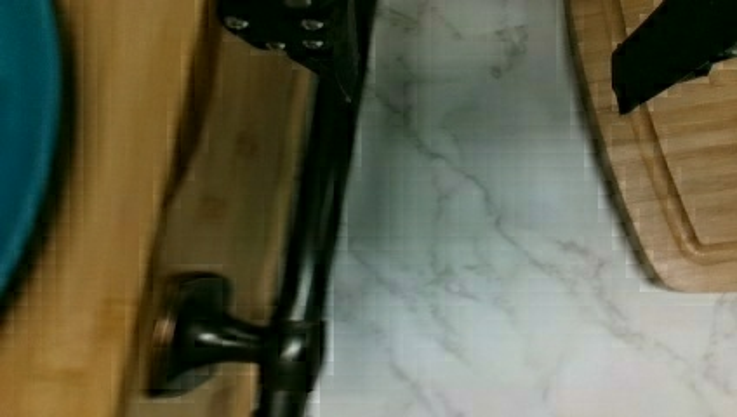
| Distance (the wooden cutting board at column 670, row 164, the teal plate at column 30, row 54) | 0.286 meters |
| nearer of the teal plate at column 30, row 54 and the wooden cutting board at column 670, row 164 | The teal plate |
